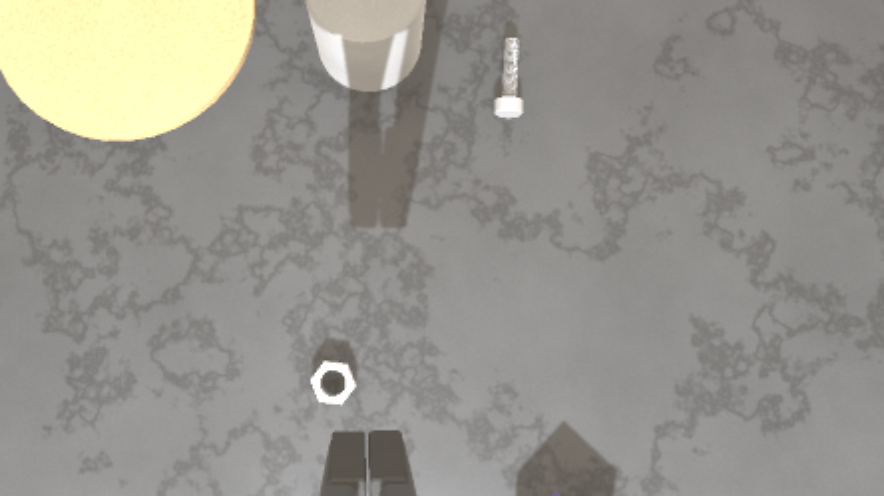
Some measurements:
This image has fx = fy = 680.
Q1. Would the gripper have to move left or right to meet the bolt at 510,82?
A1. It's right for the bolt at 510,82.

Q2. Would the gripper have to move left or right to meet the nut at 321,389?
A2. It's left for the nut at 321,389.

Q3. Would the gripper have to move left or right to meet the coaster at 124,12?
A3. It's left for the coaster at 124,12.

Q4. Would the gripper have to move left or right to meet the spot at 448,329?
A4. It's right for the spot at 448,329.

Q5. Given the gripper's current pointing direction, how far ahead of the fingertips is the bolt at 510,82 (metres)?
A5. About 0.08 m along the axis.

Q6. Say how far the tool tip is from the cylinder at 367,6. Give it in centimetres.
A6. Something like 12 cm.

